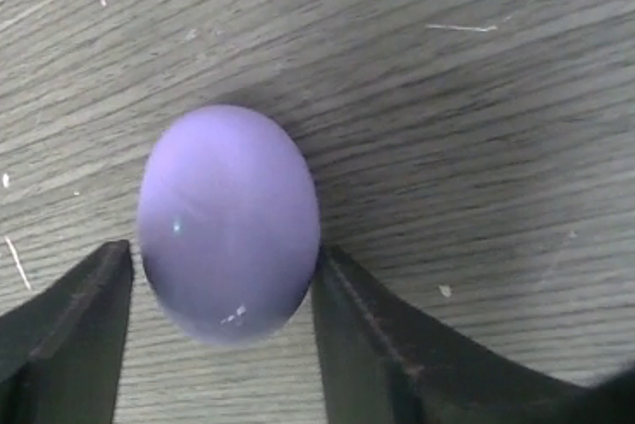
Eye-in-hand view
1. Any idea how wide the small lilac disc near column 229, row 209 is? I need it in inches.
Looks like 1.4in.
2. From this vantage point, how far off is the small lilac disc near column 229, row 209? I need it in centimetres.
Somewhere near 12.7cm.
